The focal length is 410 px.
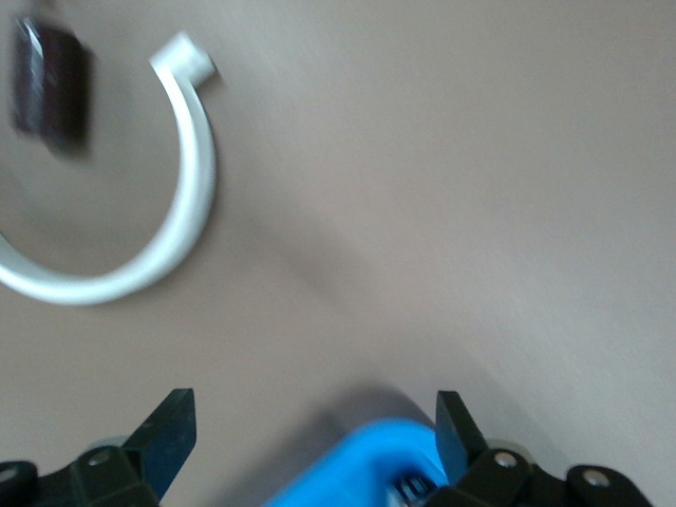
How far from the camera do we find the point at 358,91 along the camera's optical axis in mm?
236

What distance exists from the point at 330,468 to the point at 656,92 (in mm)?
276

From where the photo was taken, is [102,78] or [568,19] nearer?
[568,19]

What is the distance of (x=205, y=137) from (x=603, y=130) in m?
0.225

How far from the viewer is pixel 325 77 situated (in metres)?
0.236

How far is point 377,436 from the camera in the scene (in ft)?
0.734

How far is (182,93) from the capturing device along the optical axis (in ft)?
0.724

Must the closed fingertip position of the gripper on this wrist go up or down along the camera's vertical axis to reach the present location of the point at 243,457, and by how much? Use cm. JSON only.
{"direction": "down", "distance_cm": 6.8}

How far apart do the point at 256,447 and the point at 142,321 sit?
4.31 inches

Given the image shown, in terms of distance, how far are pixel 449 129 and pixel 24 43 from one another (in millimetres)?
240

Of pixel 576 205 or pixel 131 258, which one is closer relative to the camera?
pixel 576 205

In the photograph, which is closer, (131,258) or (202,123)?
(202,123)

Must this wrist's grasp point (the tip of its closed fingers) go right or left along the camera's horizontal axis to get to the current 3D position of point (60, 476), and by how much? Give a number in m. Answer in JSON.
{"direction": "left", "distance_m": 0.061}

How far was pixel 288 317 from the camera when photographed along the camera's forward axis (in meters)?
0.253

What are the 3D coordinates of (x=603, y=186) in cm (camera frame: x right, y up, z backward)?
(15.0, 4.1, -23.2)

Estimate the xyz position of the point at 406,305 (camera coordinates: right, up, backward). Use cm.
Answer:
(3.9, -2.9, -24.7)

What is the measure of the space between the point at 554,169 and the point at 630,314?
0.097m

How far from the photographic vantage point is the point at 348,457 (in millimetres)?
226

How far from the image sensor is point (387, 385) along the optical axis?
254mm

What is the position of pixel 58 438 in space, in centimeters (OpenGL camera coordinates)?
(-19.1, -12.2, -27.5)

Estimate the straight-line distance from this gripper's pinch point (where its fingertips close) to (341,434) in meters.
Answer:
0.108

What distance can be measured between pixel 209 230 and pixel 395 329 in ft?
0.421

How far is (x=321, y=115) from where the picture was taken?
0.783 feet

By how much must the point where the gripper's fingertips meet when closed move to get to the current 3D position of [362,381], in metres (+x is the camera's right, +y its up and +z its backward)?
(0.024, -0.015, -0.090)

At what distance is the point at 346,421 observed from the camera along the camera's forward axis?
0.847 ft
